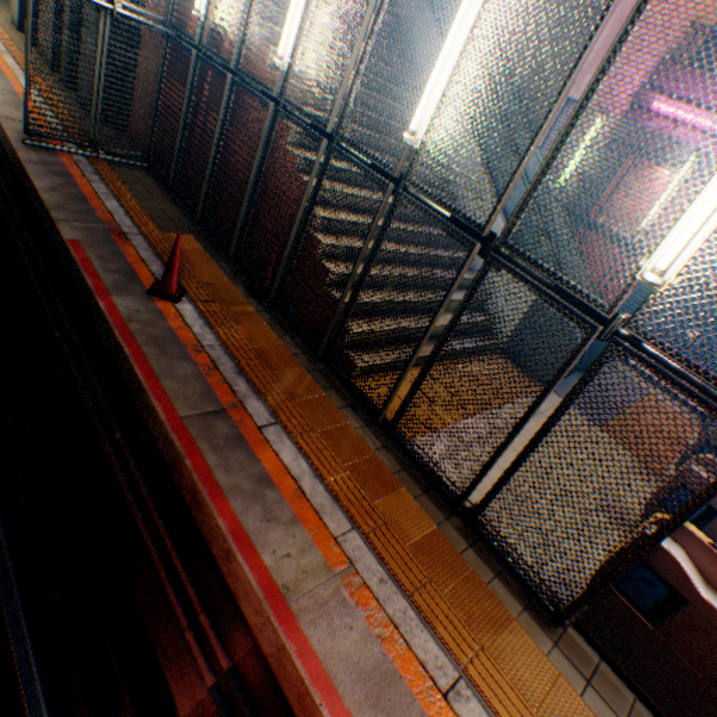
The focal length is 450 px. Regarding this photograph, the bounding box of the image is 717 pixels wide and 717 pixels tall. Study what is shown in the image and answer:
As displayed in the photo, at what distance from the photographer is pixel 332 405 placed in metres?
5.41

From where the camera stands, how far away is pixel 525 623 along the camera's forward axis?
13.2ft

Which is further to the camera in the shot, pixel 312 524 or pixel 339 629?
pixel 312 524

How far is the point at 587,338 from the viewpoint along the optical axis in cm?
354

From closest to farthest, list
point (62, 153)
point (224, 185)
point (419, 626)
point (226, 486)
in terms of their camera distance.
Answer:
1. point (419, 626)
2. point (226, 486)
3. point (224, 185)
4. point (62, 153)

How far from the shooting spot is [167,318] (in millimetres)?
5537

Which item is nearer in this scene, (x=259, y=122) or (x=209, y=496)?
(x=209, y=496)

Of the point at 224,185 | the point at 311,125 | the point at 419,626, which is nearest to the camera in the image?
the point at 419,626

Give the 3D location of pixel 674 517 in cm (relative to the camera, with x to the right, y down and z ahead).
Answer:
(233, 117, 326)

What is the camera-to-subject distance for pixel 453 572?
13.6 ft

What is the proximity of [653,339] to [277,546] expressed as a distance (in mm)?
3315

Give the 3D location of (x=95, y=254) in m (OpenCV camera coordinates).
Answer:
(-3.49, -1.40, 6.04)

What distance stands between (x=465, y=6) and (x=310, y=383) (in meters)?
4.11

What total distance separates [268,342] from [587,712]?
4.88m

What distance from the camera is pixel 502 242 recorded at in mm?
3962

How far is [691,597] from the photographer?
11.4ft

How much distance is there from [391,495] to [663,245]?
3.23 m

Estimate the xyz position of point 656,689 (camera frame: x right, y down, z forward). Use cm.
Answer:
(249, 277, 374)

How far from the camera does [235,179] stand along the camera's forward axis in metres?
7.41

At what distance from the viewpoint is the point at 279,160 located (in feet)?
21.5

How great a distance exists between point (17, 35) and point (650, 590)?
20053mm

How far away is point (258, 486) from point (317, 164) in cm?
389

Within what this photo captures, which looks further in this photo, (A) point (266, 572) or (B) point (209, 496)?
(B) point (209, 496)
